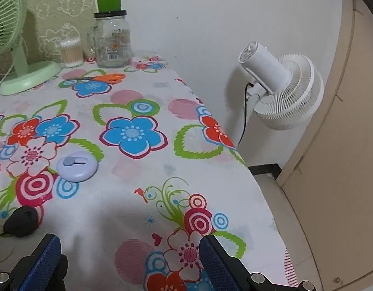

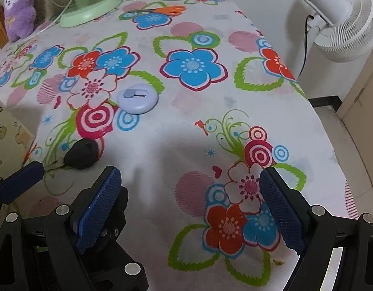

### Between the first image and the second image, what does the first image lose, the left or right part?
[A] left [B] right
A

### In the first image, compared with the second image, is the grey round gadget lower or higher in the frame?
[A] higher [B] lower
B

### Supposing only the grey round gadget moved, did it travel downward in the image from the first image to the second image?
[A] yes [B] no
B

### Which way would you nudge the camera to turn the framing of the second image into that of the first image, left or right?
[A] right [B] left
A

